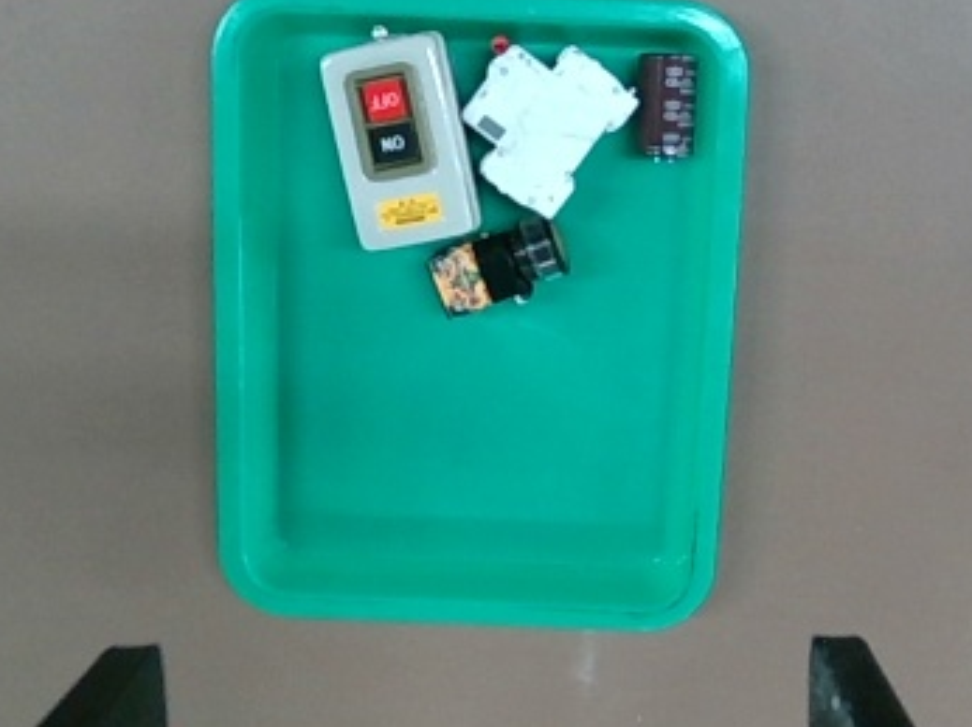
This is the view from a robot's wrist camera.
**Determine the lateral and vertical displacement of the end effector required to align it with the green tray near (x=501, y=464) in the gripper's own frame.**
2.4 cm left, 9.2 cm down.

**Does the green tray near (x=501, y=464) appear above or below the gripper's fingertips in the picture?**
Above.

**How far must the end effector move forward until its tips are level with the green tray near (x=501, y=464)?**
42.5 cm.

